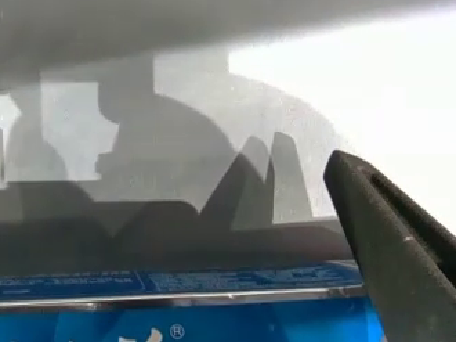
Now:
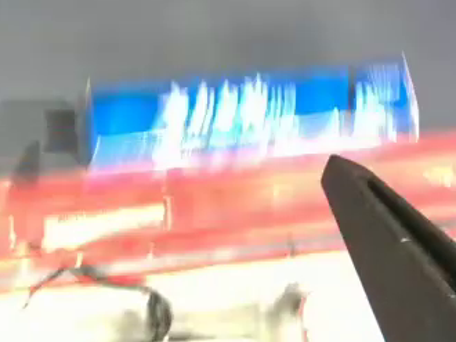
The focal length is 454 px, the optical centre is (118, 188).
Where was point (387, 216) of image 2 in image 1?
on the gripper
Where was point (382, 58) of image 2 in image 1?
out of view
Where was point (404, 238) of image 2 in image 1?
on the gripper
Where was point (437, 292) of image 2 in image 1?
on the gripper
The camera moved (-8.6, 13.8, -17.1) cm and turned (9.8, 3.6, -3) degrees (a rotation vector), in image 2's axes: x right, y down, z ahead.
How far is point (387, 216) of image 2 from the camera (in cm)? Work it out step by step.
Same point in image 1: it moves with the camera, so can't triangulate
Depth by eye ~ 9.4 cm
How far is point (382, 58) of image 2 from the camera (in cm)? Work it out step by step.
Same point in image 1: out of view, so can't triangulate
Depth by eye ~ 30.1 cm
